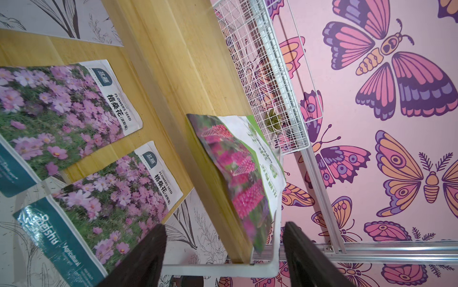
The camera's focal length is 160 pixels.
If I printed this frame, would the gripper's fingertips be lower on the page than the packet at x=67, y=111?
yes
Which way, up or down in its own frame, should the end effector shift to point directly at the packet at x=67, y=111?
up
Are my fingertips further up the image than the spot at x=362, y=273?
yes
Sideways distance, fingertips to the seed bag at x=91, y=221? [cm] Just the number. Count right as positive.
-15.0
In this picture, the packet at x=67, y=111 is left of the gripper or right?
left
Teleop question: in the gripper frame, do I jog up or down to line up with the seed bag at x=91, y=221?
down
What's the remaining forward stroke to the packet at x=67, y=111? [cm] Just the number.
12.4
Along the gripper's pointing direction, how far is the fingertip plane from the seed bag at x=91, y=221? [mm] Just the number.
59
